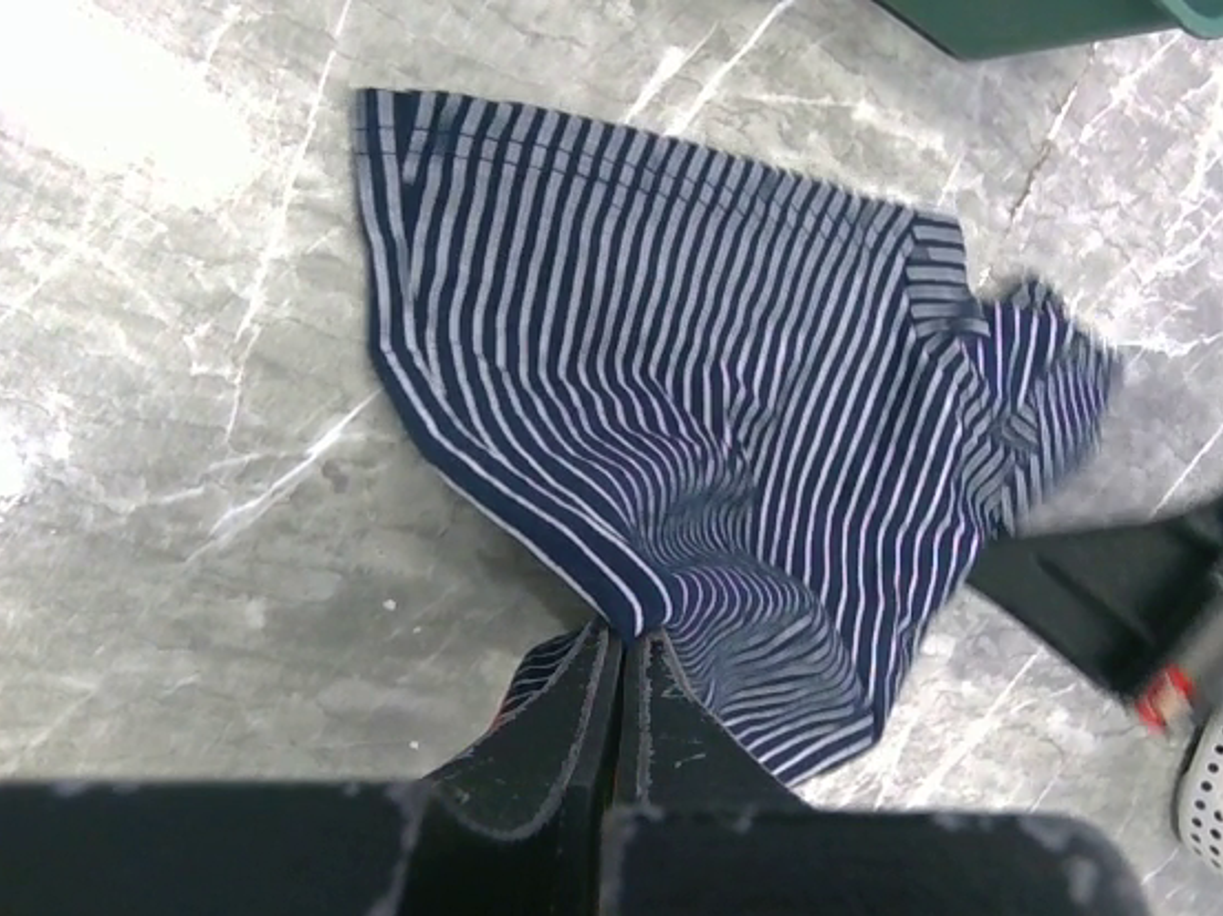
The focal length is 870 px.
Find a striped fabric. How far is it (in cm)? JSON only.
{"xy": [722, 377], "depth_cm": 26.7}
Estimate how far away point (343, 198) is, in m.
0.210
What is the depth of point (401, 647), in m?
0.245
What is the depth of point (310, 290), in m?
0.211
